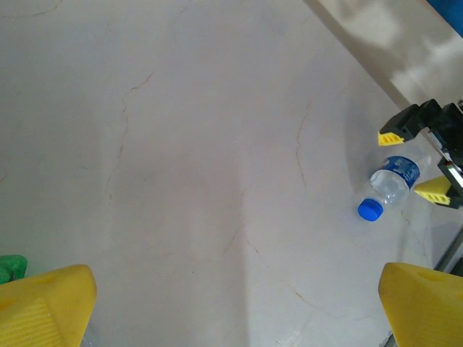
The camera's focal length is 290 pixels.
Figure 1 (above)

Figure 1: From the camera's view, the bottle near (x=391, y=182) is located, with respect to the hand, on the right.
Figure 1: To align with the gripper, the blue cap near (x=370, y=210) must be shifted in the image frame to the left.
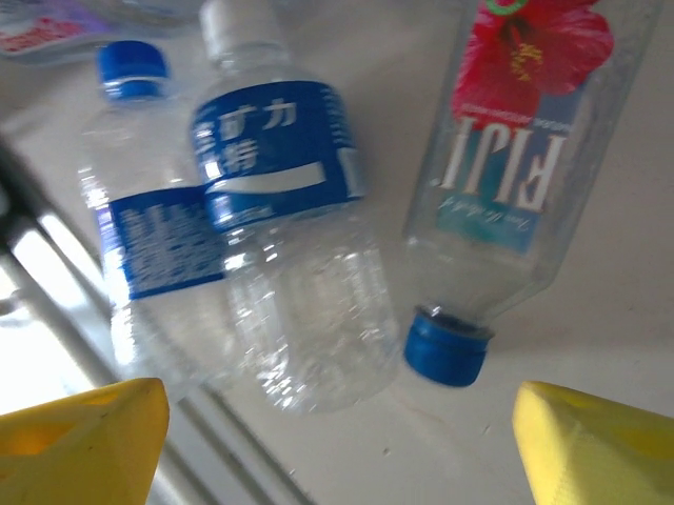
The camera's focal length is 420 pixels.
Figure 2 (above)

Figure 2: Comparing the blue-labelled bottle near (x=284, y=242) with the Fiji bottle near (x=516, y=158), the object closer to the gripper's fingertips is the blue-labelled bottle.
